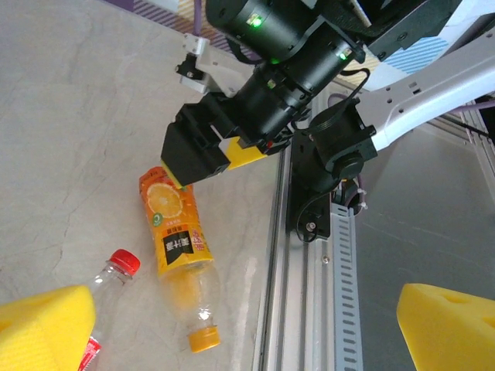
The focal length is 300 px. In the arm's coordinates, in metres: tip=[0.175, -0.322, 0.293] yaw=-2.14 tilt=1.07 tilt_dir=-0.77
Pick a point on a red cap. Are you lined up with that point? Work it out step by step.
Red cap: at (122, 258)
Spot straight below the gripper: (156, 358)
Offset right in the image ≈ -0.049 m
Offset up in the image ≈ 0.085 m
Image right, in the arm's axes = (cos(yaw), sin(yaw)) = (cos(-2.14), sin(-2.14)) = (-0.539, -0.842)
Image up, in the arm's axes = (-sin(yaw), cos(yaw)) = (0.842, -0.539)
Move = offset right × image right + offset up × image up = -0.049 × (-0.539, -0.842) + 0.085 × (0.842, -0.539) = (0.098, -0.005) m
Target = tip + move = (0.175, -0.322) + (0.098, -0.005) = (0.273, -0.327) m
Distance to move = √(0.098² + (-0.005)²) = 0.098 m
Lined up (within 0.02 m)? 0.098 ≥ 0.02, so no
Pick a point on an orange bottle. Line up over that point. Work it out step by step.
Orange bottle: at (188, 274)
Spot straight below the gripper: (156, 358)
Offset right in the image ≈ 0.018 m
Offset up in the image ≈ 0.076 m
Image right, in the arm's axes = (cos(yaw), sin(yaw)) = (cos(-2.14), sin(-2.14)) = (-0.539, -0.842)
Image up, in the arm's axes = (-sin(yaw), cos(yaw)) = (0.842, -0.539)
Move = offset right × image right + offset up × image up = 0.018 × (-0.539, -0.842) + 0.076 × (0.842, -0.539) = (0.054, -0.056) m
Target = tip + move = (0.175, -0.322) + (0.054, -0.056) = (0.229, -0.378) m
Distance to move = √(0.054² + (-0.056)²) = 0.078 m
Lined up before moving (within 0.02 m)? 0.078 ≥ 0.02, so no
